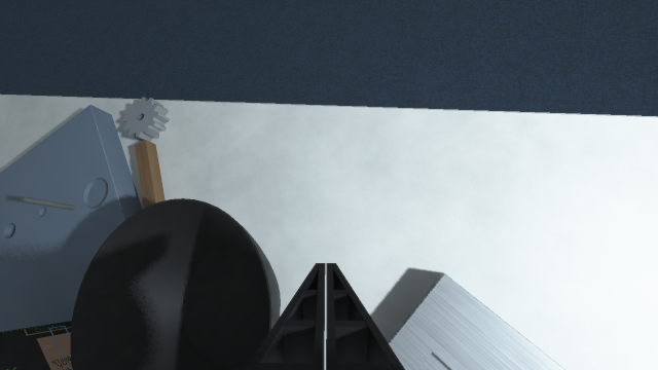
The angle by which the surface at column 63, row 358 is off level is 90°.
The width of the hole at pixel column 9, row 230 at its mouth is 17 millimetres.
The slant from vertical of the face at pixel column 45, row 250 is 90°.
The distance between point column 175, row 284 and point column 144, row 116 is 186 millimetres.
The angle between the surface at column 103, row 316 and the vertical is 18°.
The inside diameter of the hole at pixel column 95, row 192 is 32 millimetres.
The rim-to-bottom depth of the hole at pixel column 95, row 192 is 5 millimetres.
